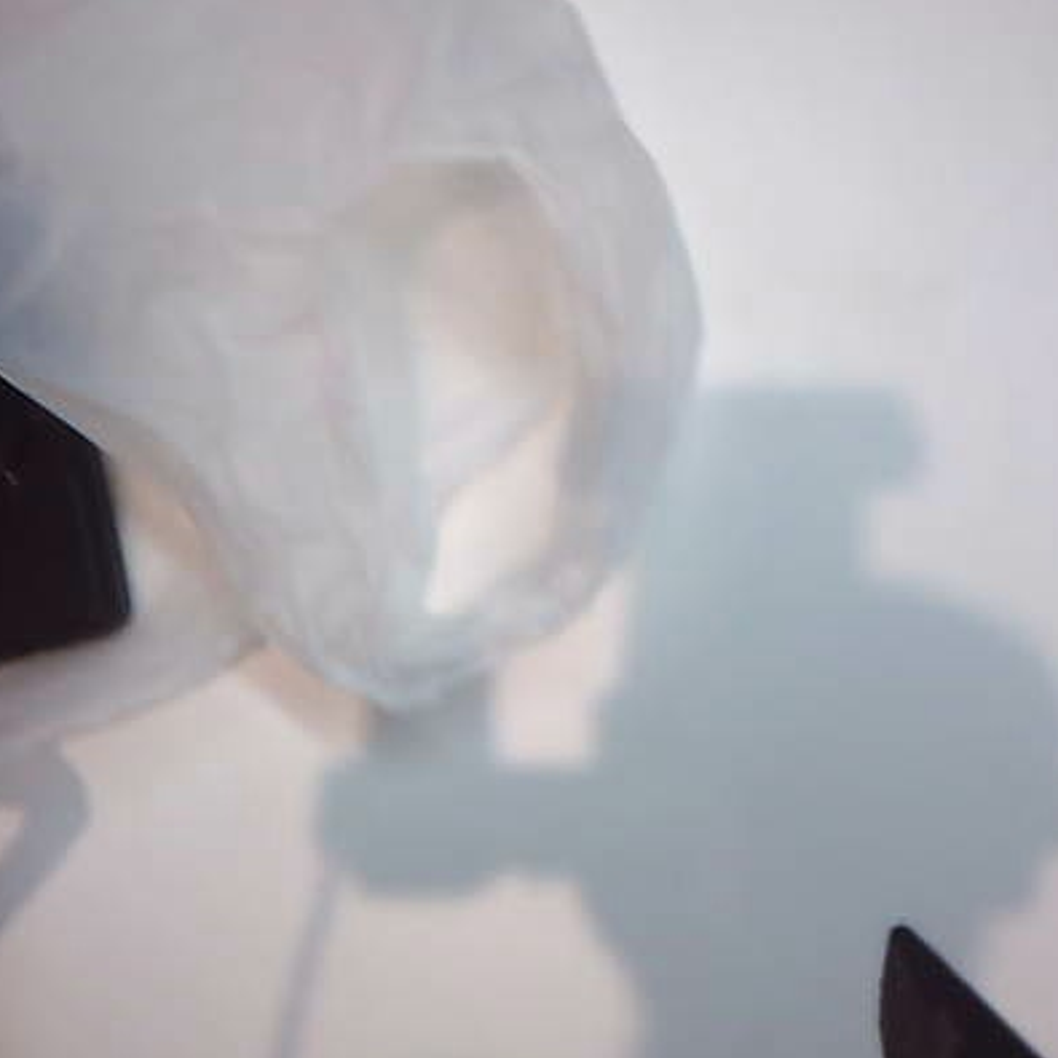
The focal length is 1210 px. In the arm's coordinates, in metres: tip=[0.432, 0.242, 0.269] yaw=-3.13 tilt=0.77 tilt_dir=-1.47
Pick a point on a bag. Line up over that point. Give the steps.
Bag: pixel (170, 49)
Going straight down, the gripper lands at: (557, 810)
Offset right in the picture ~ -0.098 m
Offset up in the picture ~ 0.188 m
Picture right, in the arm's axes = (cos(yaw), sin(yaw)) = (cos(-3.13), sin(-3.13)) = (-1.000, -0.012)
Picture up, in the arm's axes = (-sin(yaw), cos(yaw)) = (0.012, -1.000)
Move = offset right * picture right + offset up * picture up = -0.098 * (-1.000, -0.012) + 0.188 * (0.012, -1.000) = (0.100, -0.187) m
New position = tip + move = (0.432, 0.242) + (0.100, -0.187) = (0.532, 0.055) m
Distance to move = sqrt(0.100**2 + (-0.187)**2) = 0.212 m
Lined up before the move (within 0.02 m)? 0.212 >= 0.02, so no
